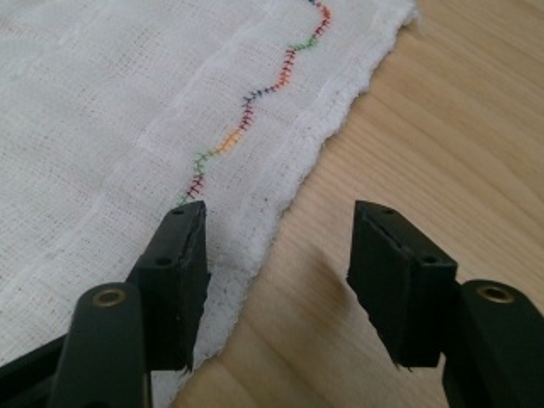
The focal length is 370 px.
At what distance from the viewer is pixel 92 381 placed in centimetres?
4.9

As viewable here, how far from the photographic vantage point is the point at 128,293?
2.53 inches

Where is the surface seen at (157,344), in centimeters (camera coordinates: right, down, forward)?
(-2.1, 2.6, 6.8)

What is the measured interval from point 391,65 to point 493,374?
5.38 inches

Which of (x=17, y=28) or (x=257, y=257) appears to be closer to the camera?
(x=257, y=257)

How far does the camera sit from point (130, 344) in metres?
0.054

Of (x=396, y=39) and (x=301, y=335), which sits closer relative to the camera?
(x=301, y=335)

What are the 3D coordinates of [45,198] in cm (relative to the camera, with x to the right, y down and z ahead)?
(-5.9, -0.2, 9.3)

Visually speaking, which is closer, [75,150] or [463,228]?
[75,150]

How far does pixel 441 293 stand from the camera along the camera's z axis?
6.9cm

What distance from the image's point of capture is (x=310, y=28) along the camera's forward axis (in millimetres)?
155

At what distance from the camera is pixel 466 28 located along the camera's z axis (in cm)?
17.9

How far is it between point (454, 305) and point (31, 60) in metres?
0.148

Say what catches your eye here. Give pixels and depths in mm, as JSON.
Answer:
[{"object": "cloth", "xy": [45, 128], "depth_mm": 100}]

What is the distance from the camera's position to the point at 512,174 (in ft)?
0.481

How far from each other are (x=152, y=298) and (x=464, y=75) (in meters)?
0.162

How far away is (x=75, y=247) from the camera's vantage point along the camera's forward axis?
89 mm

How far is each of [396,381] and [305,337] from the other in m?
0.029
